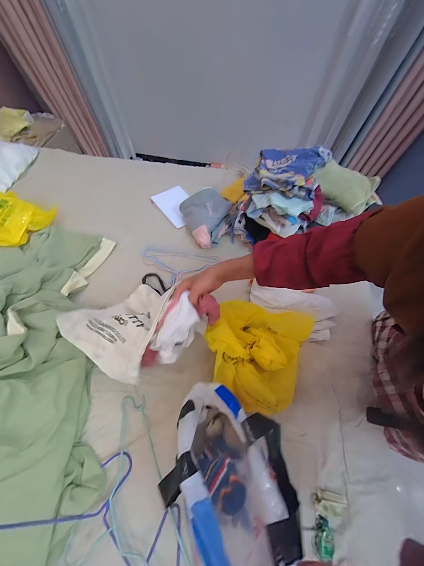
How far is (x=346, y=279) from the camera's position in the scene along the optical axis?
0.33 metres

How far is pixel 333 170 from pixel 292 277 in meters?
0.61

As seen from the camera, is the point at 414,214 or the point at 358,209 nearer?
the point at 414,214

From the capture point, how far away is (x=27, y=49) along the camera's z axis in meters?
1.17

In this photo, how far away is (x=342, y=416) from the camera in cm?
52.9

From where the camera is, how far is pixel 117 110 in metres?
1.49

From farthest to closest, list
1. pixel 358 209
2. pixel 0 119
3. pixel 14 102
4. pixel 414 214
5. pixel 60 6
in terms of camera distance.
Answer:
pixel 14 102 → pixel 0 119 → pixel 60 6 → pixel 358 209 → pixel 414 214

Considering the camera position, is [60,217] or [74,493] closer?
[74,493]

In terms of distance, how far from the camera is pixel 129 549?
41.3 centimetres

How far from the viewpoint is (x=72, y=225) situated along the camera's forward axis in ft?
2.62

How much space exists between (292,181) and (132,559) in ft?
2.97

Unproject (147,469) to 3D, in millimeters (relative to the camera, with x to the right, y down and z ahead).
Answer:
(-151, 439, 476)

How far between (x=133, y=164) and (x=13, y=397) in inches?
41.37

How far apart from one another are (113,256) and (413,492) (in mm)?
1058

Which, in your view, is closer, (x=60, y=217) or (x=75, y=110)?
(x=60, y=217)

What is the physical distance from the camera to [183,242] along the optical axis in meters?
0.76

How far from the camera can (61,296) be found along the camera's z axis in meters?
0.63

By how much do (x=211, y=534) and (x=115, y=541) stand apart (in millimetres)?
327

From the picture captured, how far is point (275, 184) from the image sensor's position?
54.3 centimetres

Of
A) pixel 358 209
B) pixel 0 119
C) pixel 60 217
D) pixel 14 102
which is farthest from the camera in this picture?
pixel 14 102

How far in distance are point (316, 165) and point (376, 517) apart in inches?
34.19

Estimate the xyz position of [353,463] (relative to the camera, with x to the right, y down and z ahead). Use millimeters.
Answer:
(344, 441, 492)

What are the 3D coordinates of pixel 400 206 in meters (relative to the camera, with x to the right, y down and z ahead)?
(0.218, -0.089, 0.233)
